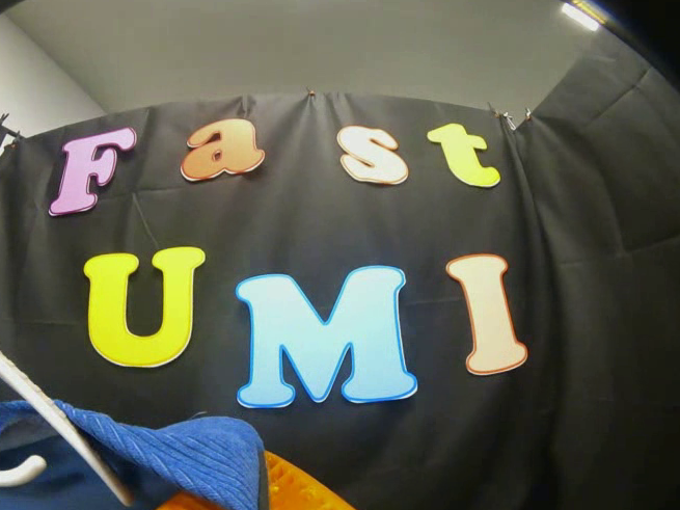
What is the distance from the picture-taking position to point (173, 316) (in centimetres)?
62.2

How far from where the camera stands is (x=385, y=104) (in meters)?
0.995

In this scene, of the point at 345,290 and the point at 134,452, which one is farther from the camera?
the point at 345,290

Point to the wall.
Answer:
(623, 336)

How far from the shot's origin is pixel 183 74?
6.803 ft

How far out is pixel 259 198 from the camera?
771 millimetres

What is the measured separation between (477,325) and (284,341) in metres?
0.417

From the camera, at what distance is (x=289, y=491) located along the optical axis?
0.090m

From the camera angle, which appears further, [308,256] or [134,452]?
[308,256]

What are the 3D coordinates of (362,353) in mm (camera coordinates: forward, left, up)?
(611, -50, -209)

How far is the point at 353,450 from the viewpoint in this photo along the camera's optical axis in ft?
1.692

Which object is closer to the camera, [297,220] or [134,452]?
[134,452]

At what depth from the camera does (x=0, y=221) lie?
0.599m

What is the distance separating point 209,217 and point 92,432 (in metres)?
0.727

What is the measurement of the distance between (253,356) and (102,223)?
56.3cm

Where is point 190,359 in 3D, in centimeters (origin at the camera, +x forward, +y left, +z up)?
(57.8, 29.0, -23.4)

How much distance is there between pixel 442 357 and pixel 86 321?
789 mm

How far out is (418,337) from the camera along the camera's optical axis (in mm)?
644
